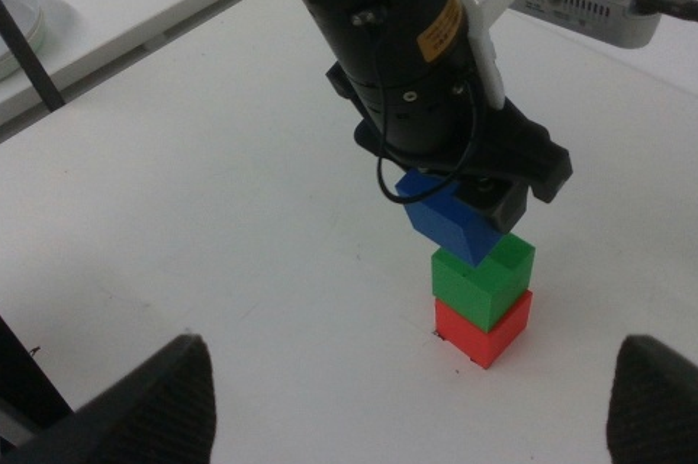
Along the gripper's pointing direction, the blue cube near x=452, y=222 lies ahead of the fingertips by 9 in.
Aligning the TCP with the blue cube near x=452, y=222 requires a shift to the right.
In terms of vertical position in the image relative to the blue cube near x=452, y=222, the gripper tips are further down.
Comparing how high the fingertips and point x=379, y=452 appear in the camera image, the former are higher.
